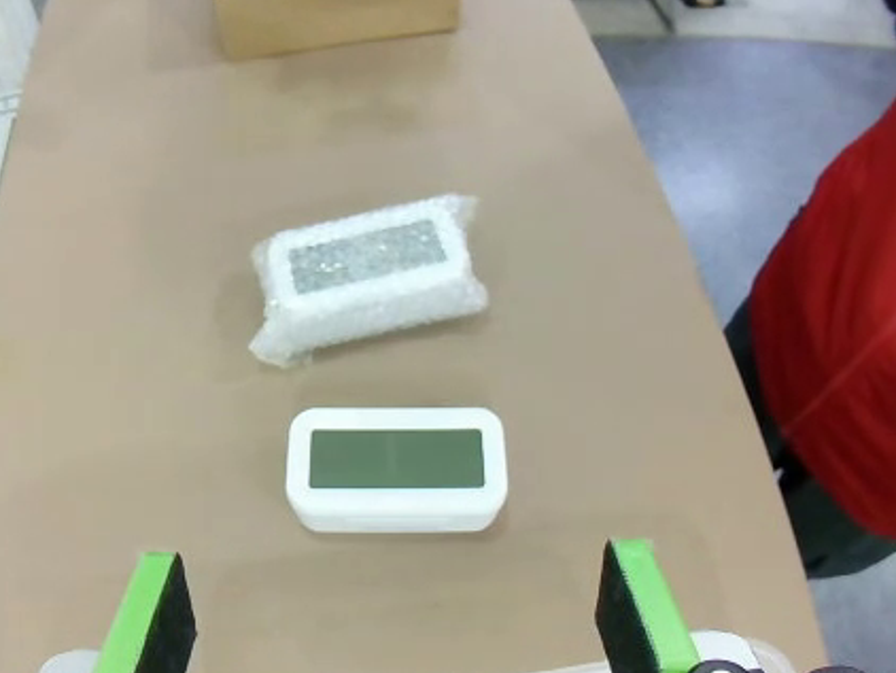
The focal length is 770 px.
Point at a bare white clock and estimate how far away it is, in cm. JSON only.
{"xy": [400, 466], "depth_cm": 47.3}
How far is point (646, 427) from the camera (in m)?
0.533
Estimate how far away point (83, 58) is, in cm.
74.8
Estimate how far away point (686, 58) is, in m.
2.107
